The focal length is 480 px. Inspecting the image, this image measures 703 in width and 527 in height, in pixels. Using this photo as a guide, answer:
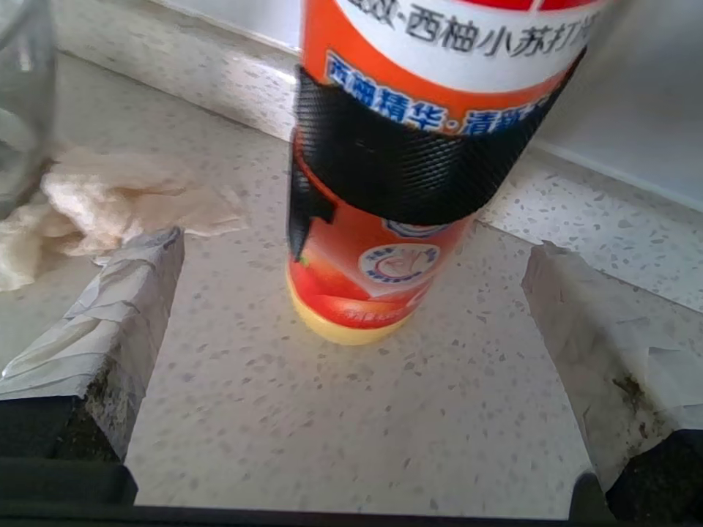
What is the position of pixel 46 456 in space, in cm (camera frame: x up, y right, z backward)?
(-2.8, -4.4, -6.4)

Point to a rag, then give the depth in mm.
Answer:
(103,206), 179 mm

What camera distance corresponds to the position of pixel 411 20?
0.075 meters

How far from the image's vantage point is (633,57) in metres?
0.173

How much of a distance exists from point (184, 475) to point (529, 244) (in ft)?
0.602

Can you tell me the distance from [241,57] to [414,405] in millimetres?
171

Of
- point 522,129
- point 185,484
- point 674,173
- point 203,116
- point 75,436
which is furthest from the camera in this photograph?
point 203,116

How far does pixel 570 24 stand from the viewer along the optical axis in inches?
2.96

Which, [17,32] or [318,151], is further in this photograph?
[17,32]

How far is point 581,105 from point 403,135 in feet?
0.437

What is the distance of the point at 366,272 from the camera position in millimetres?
137

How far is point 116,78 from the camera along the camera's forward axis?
0.826 feet

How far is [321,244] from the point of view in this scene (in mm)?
135

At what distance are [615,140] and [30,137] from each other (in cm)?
23.1

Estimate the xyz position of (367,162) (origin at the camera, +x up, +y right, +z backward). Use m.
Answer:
(0.021, 0.003, -0.100)

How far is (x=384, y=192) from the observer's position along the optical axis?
0.106 meters

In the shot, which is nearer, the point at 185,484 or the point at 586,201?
the point at 185,484

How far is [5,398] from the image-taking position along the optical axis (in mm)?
73

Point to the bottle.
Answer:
[397, 182]
